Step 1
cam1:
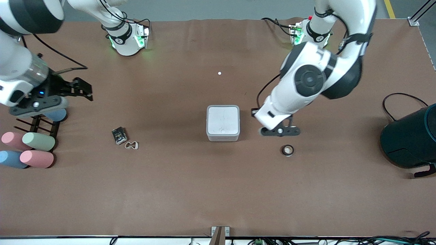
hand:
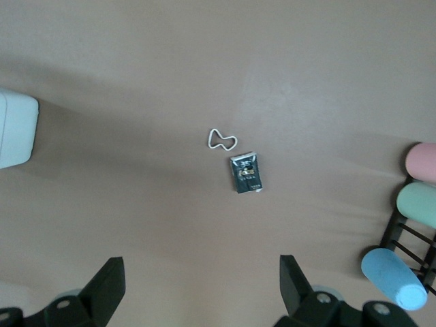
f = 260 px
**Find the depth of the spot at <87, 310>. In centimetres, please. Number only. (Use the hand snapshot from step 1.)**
11

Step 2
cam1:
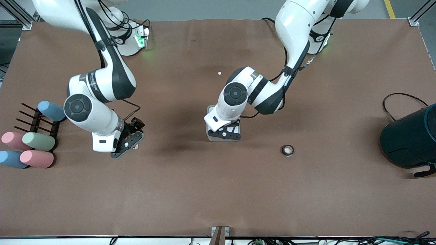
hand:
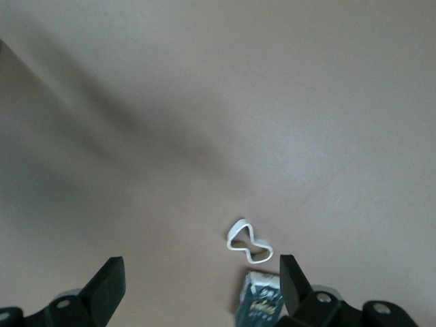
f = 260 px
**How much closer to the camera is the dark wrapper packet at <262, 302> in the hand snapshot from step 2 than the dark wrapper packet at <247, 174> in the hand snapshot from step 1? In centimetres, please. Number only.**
20

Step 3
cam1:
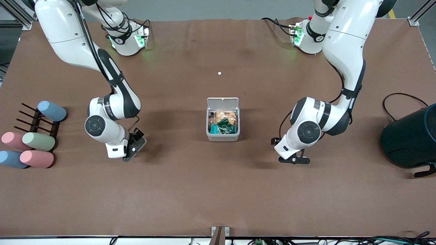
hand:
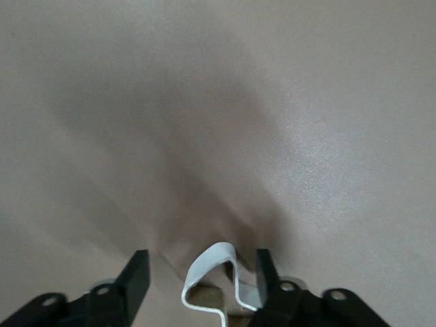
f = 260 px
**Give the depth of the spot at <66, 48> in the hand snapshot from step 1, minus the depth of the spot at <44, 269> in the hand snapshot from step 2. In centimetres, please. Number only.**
16

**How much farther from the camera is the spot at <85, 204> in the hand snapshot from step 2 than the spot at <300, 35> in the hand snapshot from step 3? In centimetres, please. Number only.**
21

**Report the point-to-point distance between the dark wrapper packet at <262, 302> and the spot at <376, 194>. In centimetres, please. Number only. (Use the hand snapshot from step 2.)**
19

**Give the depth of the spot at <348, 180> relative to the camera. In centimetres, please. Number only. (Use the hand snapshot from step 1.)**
55

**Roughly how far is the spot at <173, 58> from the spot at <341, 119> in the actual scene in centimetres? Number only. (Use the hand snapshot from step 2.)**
21

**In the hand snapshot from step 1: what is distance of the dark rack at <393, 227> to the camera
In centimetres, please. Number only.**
55

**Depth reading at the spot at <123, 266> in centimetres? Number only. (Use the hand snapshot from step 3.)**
16

